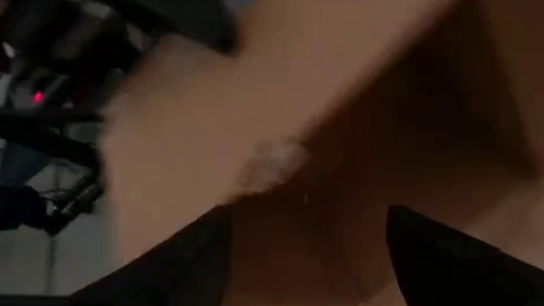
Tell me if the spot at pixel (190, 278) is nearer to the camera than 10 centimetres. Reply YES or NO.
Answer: YES.
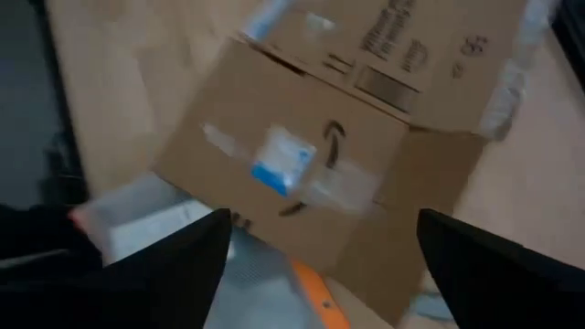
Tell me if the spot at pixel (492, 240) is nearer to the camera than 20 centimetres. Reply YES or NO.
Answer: YES.
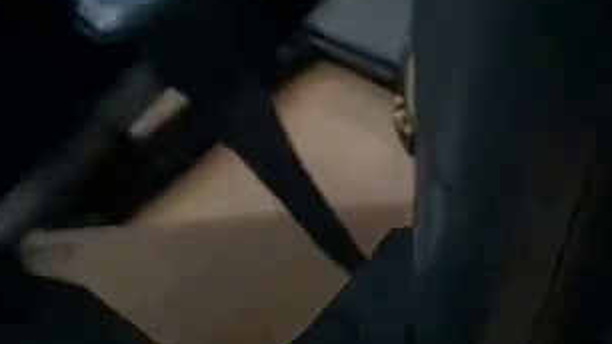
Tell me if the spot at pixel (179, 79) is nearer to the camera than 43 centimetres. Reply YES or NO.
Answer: YES.
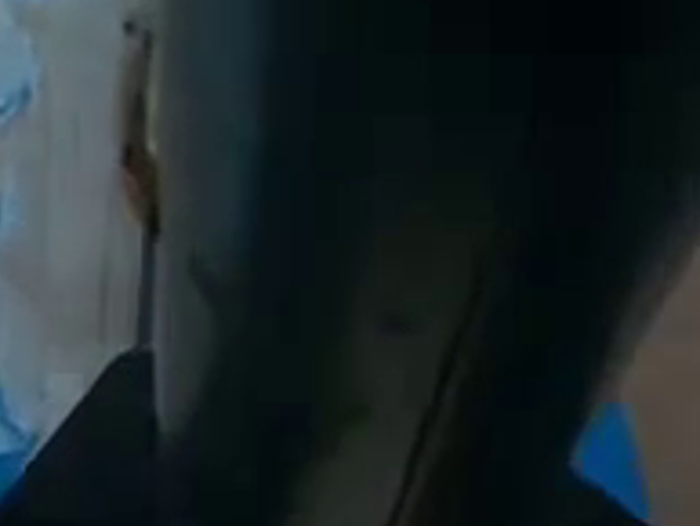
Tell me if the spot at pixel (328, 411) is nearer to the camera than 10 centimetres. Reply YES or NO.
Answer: YES.
